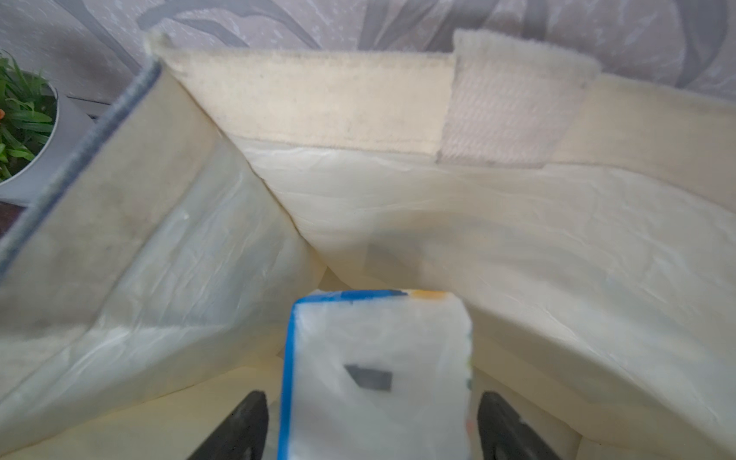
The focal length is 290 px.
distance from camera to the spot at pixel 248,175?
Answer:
12.2 cm
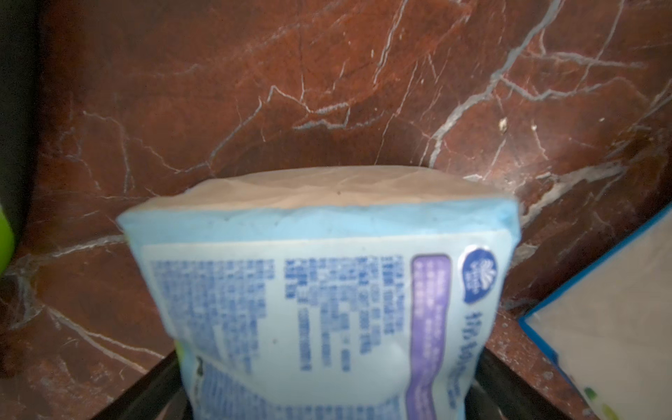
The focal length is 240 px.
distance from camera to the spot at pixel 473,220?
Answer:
5.1 cm
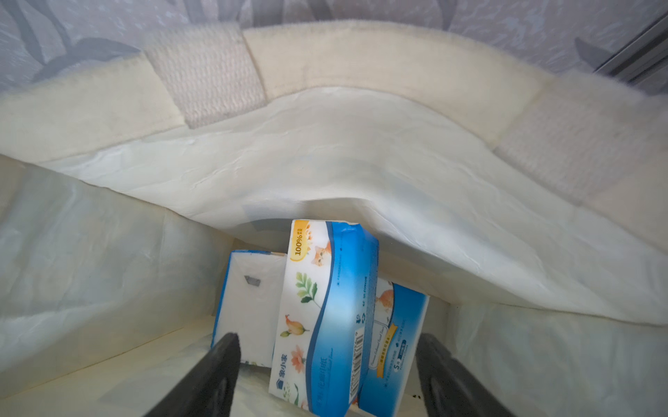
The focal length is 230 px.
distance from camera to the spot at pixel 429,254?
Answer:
22.8 cm
